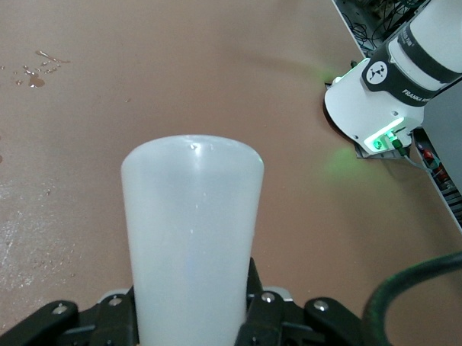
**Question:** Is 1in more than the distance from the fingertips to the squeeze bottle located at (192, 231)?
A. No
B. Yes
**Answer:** A

